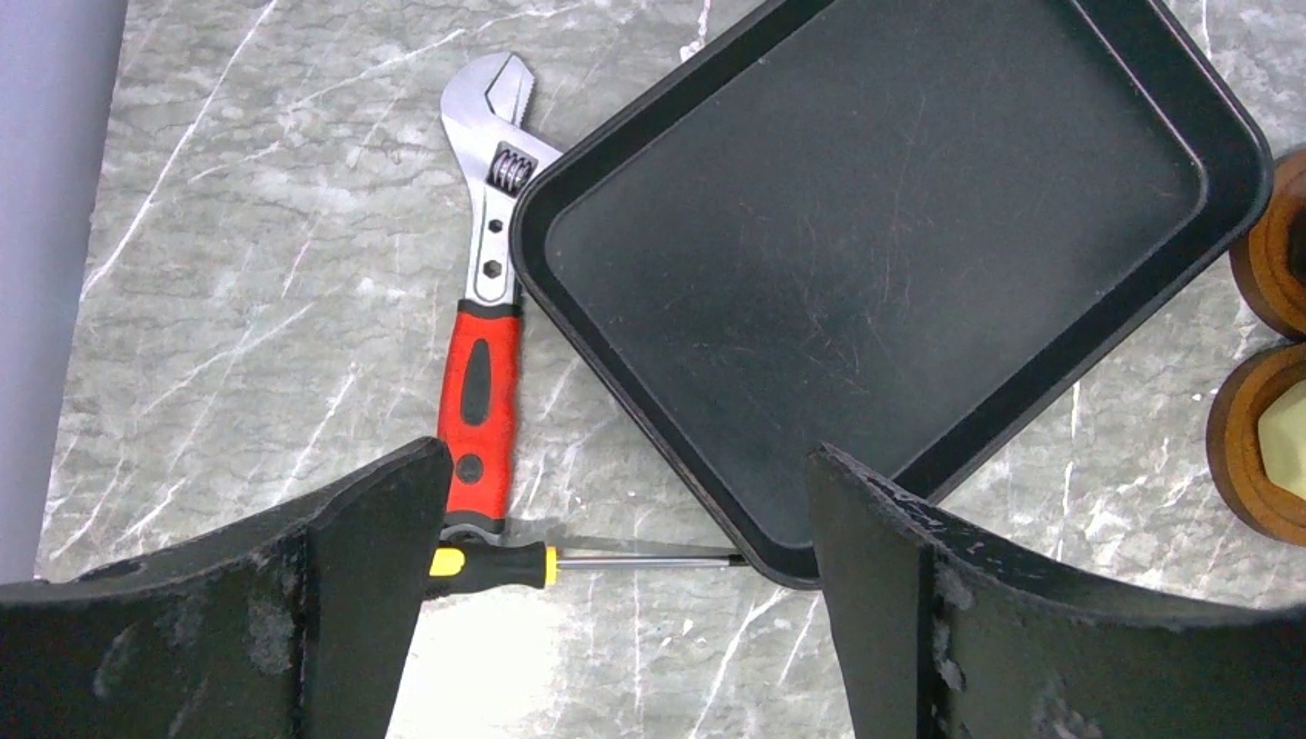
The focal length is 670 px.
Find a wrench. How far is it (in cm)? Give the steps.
Position in the image: (501, 154)
Edges: (496, 542), (501, 53)
Span in the image = √((501 - 496)² + (542 - 53)²) = 489 px
Real span ≈ 23.6 cm
Distance from the camera = focal length · real span / span in the image = 670 · 23.6 / 489 = 32.3 cm
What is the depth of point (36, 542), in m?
0.312
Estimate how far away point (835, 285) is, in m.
0.342
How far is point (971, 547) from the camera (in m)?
0.087
